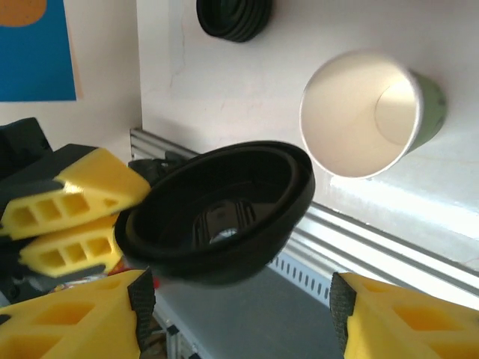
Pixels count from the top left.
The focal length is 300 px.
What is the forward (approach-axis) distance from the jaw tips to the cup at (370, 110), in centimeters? 22.6 cm
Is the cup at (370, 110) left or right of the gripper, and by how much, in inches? right by 5.1 in
